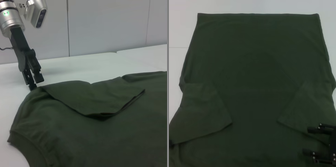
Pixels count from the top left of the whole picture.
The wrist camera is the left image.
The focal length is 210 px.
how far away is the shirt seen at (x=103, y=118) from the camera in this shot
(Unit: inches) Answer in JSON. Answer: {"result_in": 16}
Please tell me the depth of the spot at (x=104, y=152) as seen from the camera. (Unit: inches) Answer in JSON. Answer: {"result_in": 12}
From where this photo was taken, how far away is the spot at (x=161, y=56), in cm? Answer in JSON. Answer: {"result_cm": 85}
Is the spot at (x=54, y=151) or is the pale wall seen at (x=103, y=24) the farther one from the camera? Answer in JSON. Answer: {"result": "pale wall seen at (x=103, y=24)"}
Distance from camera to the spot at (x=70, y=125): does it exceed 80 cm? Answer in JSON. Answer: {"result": false}
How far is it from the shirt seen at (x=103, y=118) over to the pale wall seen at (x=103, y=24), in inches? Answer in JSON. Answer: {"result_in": 24}
